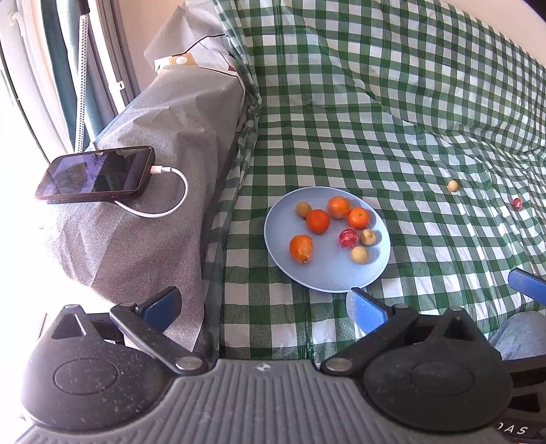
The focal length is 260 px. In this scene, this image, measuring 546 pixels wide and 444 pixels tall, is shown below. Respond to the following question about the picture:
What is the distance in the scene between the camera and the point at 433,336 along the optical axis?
63 mm

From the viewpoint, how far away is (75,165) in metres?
0.24

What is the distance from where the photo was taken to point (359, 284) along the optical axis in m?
0.33

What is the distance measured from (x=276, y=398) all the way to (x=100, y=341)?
5.4cm

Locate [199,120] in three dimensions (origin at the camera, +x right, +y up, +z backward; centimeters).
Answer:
(-10.1, 16.4, -35.4)

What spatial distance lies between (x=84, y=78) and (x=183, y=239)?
0.58 metres

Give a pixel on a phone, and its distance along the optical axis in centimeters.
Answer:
(95, 174), 23.1 centimeters

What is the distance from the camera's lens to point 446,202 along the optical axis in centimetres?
43.7

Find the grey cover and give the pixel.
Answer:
(163, 113)

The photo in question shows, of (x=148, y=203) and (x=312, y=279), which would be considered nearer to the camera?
(x=148, y=203)

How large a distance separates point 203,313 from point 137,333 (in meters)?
0.21

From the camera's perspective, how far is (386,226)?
40.2 centimetres

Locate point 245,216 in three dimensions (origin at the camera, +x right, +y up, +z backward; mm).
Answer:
(-32, 18, -413)

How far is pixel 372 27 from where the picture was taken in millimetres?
457

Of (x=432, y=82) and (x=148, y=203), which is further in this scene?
(x=432, y=82)

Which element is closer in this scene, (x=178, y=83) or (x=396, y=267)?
(x=396, y=267)

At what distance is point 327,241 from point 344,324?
129mm

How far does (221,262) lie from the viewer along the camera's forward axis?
0.34 metres

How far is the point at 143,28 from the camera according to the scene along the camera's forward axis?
628mm
